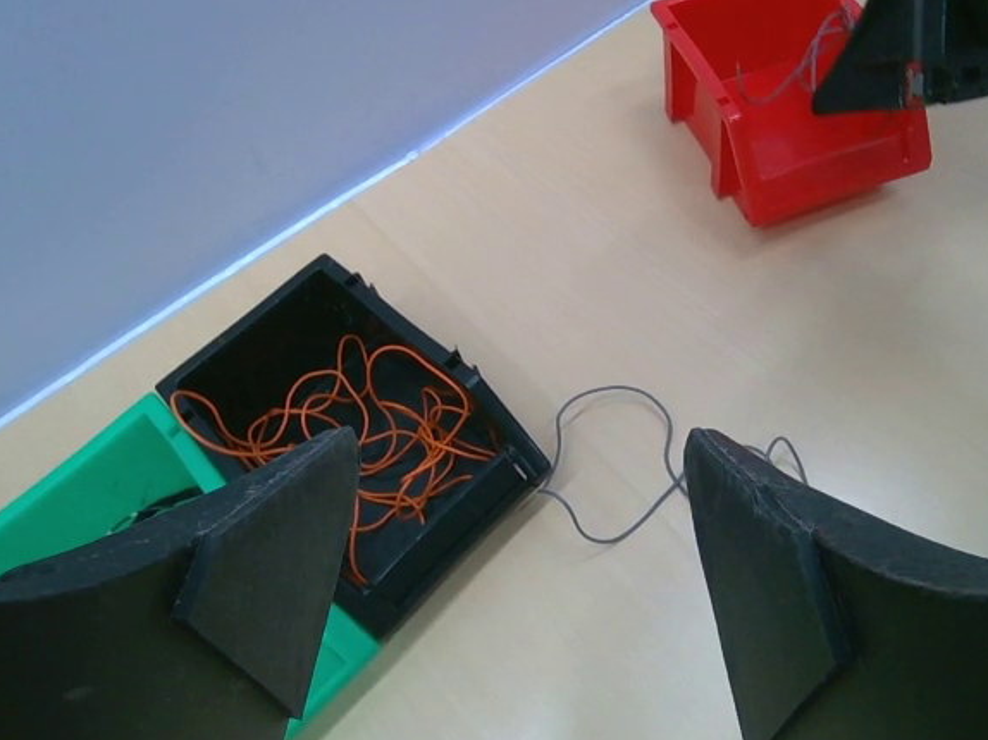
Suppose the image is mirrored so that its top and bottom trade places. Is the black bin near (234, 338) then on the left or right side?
left
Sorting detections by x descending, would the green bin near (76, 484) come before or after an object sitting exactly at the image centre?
after
